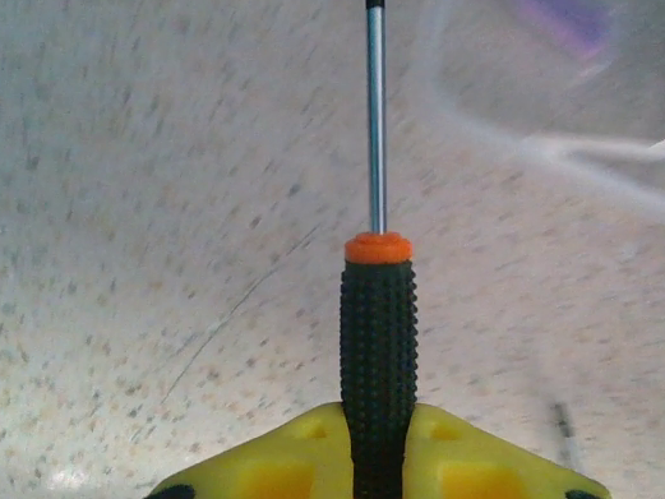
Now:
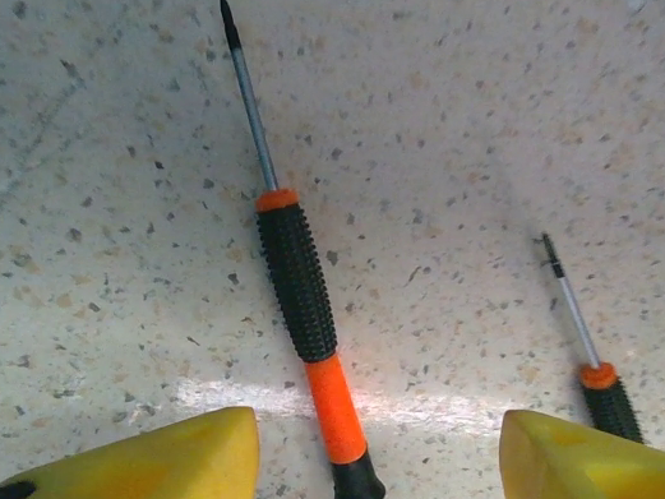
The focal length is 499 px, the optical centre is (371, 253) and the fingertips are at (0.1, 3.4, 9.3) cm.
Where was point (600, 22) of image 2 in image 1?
[605, 265]
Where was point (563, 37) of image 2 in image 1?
[581, 272]
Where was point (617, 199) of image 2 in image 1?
[610, 384]
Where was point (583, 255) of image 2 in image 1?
[585, 422]
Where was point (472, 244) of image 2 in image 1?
[508, 404]
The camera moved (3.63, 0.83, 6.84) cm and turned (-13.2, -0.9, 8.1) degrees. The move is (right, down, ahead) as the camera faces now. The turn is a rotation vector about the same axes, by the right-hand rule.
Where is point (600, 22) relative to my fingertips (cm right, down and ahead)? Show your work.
Match in image 1: (605, 265)
Lens distortion: small
With the camera's turn undone = (605, 265) rotated by (13.2, 0.9, -8.1) degrees = (613, 113)
Parallax in y = 113 - 22 = 91 px
Pixels from centre = 113 - 253 = -140 px
Depth = (focal length * move down - pixels from centre * move ahead) / parallax = (499 * 0.83 - (-140) * 6.84) / 91 = (414.17 - (-957.6)) / 91 = 1371.77 / 91 = 15.1 cm
Right of the camera = (x - centre x) * depth / focal length = (600 - 371) * 15.1 / 499 = 6.9 cm
Down from the camera = (y - centre y) * depth / focal length = (22 - 253) * 15.1 / 499 = -7.0 cm
Offset = (right, down, depth) - fingertips = (6.9, -7.0, 15.1) - (0.1, 3.4, 9.3) = (6.8, -10.4, 5.8) cm
Between the fingers? no
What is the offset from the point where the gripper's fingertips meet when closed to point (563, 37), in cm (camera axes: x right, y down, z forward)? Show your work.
Match in image 1: (581, 272)
Lens distortion: small
With the camera's turn undone = (581, 272) rotated by (13.2, 0.9, -8.1) degrees = (588, 124)
Parallax in y = 124 - 37 = 87 px
Pixels from centre = 124 - 253 = -129 px
Depth = (focal length * move down - pixels from centre * move ahead) / parallax = (499 * 0.83 - (-129) * 6.84) / 87 = (414.17 - (-882.36)) / 87 = 1296.53 / 87 = 14.9 cm
Right of the camera = (x - centre x) * depth / focal length = (563 - 371) * 14.9 / 499 = 5.7 cm
Down from the camera = (y - centre y) * depth / focal length = (37 - 253) * 14.9 / 499 = -6.4 cm
Offset = (right, down, depth) - fingertips = (5.7, -6.4, 14.9) - (0.1, 3.4, 9.3) = (5.6, -9.8, 5.6) cm
Between the fingers? no
